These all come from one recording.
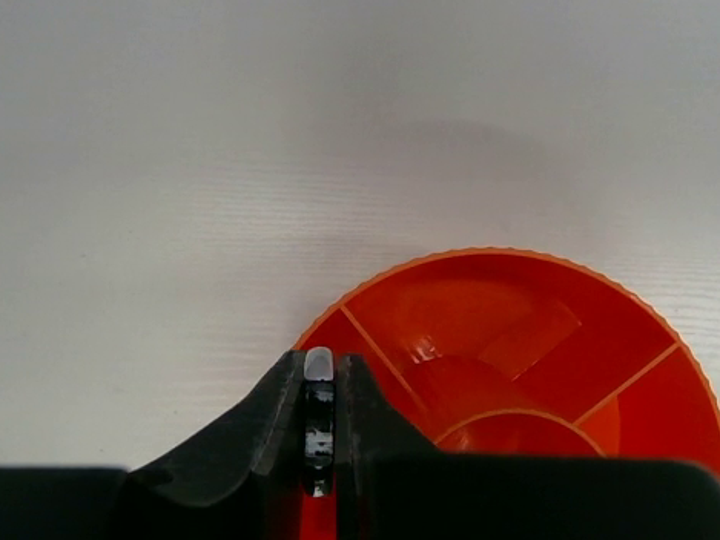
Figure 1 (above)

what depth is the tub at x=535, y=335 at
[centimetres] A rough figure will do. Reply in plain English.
The depth is 24 cm.
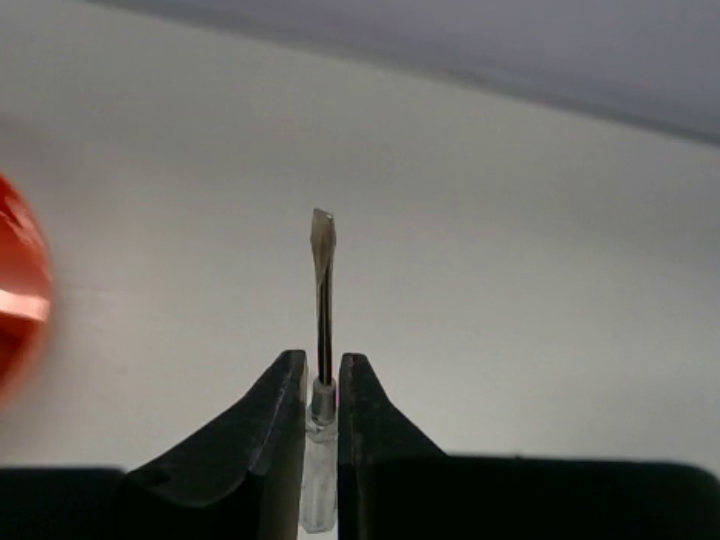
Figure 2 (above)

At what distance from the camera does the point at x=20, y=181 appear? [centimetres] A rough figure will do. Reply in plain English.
The camera is 37 cm from the point at x=20, y=181.
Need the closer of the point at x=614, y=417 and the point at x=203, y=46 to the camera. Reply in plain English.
Closer: the point at x=203, y=46
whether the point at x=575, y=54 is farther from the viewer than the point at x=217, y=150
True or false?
True
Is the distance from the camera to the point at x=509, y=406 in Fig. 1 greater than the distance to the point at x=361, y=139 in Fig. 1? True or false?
False
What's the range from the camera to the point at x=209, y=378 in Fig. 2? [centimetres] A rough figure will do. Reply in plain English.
About 38 cm.
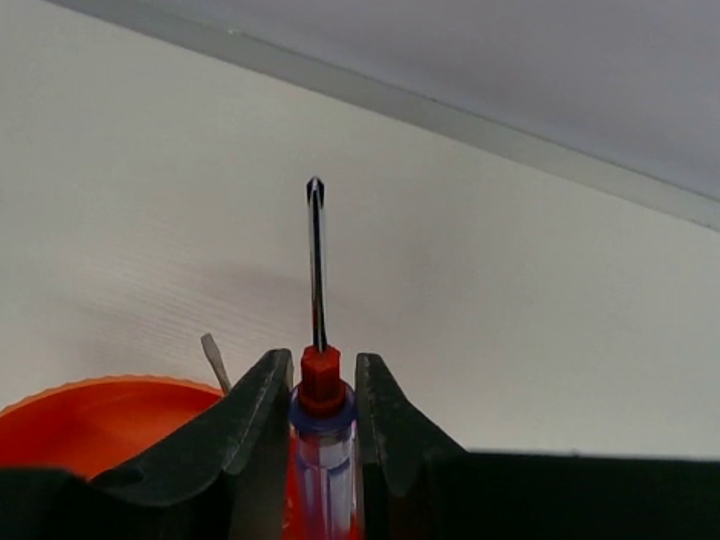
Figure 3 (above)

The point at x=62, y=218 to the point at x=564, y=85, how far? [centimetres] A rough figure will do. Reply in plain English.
Straight line: 24 cm.
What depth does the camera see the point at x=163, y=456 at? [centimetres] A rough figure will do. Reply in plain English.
Its depth is about 8 cm.
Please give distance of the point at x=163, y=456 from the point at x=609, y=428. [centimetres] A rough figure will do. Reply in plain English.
Estimated: 26 cm.
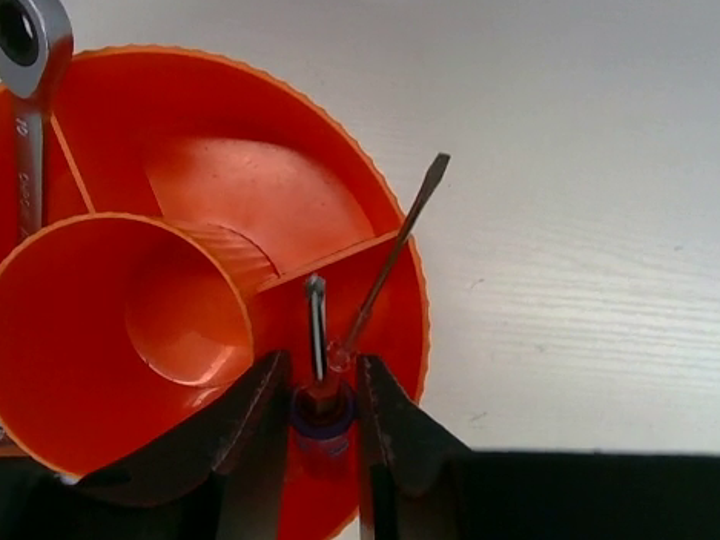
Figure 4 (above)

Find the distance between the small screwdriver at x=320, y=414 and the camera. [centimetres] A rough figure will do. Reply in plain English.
That's 14 cm.
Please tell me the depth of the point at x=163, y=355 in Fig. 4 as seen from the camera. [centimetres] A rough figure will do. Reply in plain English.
Roughly 20 cm.
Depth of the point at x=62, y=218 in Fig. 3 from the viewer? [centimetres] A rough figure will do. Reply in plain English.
Depth: 28 cm.
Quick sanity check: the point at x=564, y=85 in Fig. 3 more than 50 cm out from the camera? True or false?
False
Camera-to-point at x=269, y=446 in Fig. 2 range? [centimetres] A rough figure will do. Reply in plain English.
The depth is 9 cm.
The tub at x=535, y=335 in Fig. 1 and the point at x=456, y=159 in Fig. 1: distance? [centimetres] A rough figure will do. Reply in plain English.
About 9 cm apart.
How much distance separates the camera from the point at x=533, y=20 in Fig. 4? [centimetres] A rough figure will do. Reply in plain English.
Close to 25 cm.
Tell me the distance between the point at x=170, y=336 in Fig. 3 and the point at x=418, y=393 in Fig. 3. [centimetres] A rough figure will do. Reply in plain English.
About 12 cm, straight-line.
